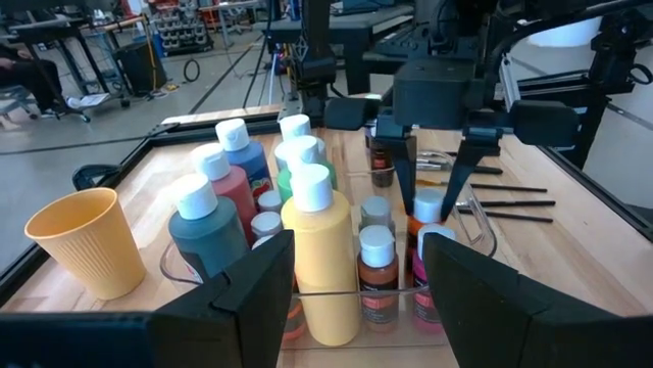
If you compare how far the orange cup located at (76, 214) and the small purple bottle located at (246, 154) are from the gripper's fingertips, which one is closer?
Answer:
small purple bottle
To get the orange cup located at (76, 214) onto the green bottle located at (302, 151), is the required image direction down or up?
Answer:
up
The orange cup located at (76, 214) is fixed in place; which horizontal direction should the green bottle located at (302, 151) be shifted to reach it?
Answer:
left
